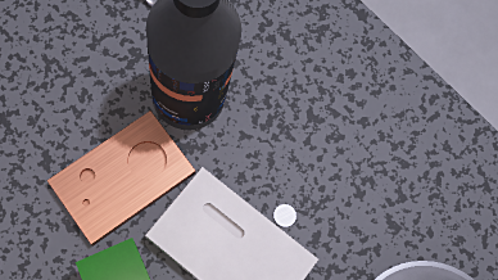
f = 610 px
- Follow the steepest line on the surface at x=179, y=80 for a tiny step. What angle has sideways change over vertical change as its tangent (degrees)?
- 0 deg
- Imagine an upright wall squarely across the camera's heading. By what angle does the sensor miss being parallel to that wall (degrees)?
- 72 deg
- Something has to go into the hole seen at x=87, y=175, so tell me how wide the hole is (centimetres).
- 1.3 cm
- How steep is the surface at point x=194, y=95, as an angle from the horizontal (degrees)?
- 90 deg
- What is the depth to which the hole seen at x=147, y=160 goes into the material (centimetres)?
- 0.5 cm
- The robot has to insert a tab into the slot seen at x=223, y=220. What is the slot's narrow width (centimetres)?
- 0.9 cm
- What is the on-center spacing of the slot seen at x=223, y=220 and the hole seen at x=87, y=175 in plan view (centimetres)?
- 12.2 cm
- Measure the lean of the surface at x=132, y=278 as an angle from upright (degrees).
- 90 deg
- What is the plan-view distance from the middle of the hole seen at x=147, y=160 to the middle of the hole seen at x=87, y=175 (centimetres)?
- 5.3 cm
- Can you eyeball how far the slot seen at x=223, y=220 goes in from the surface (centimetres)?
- 0.5 cm
